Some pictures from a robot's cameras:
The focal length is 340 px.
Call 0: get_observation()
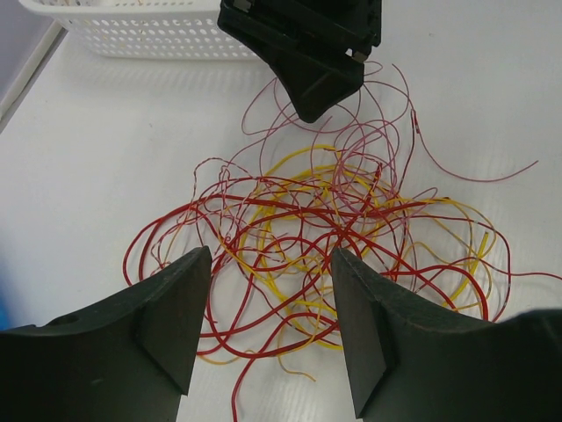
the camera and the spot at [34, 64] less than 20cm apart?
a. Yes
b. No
b

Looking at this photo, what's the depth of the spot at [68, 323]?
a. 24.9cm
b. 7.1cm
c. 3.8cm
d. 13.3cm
b

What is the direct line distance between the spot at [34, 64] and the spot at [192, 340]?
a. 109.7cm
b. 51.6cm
b

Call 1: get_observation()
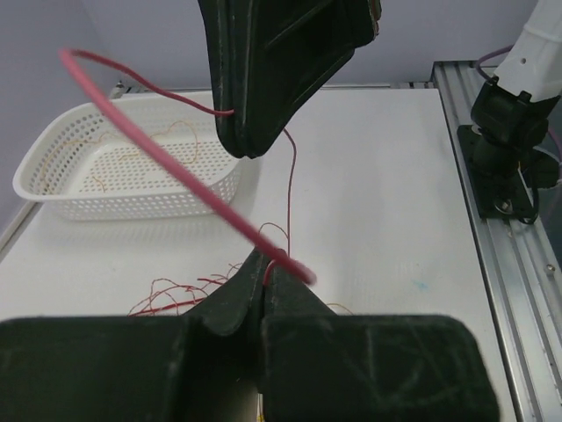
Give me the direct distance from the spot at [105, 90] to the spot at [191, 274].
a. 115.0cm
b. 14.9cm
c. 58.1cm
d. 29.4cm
c

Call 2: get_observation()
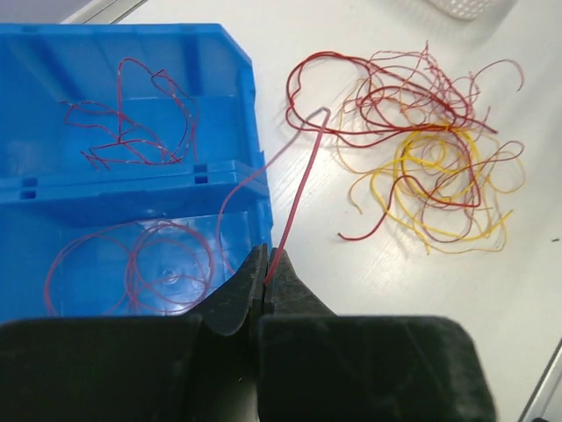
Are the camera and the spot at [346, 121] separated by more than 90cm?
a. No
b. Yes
a

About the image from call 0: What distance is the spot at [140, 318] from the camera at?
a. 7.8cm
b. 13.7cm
a

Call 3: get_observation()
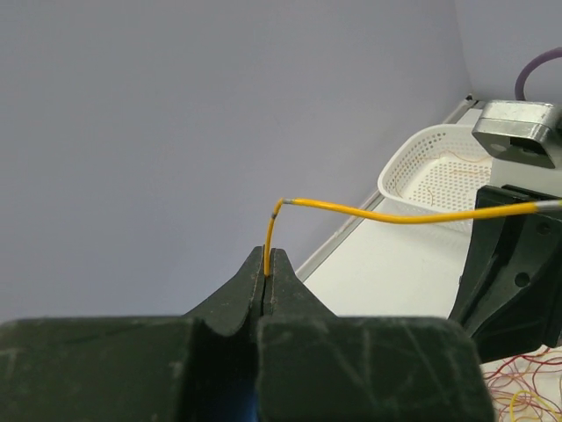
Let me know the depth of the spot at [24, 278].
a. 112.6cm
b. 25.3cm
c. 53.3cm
c

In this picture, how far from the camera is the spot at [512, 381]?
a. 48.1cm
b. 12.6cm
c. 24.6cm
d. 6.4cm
a

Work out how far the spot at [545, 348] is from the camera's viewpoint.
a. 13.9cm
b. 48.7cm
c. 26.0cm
b

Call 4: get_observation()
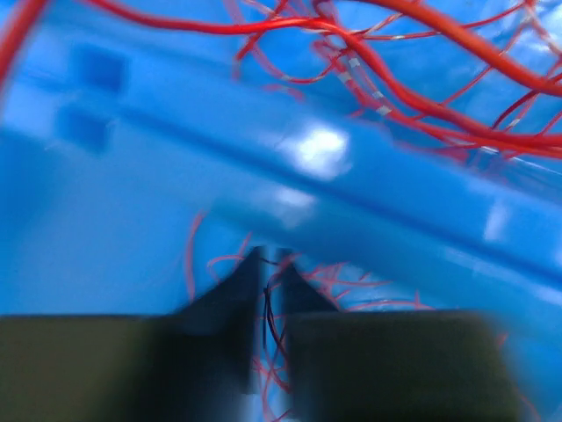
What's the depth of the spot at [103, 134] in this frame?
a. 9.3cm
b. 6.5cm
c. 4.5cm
b

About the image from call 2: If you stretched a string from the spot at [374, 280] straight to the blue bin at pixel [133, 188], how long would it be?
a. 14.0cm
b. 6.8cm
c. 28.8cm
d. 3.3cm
c

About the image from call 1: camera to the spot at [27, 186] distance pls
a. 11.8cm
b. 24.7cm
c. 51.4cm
c

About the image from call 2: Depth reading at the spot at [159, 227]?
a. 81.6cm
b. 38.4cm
b

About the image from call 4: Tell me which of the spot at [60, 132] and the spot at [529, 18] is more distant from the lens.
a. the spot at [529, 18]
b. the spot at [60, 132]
a

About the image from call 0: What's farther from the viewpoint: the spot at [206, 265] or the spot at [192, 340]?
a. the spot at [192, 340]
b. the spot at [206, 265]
b

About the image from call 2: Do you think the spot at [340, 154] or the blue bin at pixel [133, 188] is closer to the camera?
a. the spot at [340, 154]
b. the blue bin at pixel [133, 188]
b

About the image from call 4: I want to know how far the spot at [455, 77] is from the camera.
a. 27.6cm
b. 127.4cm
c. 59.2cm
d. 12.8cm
d

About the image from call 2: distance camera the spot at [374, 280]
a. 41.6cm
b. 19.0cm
a

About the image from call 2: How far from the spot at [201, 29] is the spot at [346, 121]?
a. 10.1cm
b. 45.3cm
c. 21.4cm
c

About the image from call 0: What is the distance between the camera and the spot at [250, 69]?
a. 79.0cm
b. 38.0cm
b

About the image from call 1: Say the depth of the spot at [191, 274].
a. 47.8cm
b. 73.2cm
a

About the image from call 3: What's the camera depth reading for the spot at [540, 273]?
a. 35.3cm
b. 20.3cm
b

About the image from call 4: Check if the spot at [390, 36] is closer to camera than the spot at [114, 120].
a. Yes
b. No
b

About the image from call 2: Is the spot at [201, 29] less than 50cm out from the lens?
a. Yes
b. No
a

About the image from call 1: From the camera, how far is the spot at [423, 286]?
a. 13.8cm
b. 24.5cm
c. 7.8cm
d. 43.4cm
d

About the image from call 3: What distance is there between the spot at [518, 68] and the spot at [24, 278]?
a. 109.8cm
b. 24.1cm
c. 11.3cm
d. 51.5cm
a

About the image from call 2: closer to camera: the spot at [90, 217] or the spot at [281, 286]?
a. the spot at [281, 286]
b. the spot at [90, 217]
a

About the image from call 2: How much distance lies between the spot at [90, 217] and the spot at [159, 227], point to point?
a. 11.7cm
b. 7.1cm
b

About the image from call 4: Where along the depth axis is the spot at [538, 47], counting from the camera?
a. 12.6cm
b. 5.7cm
a

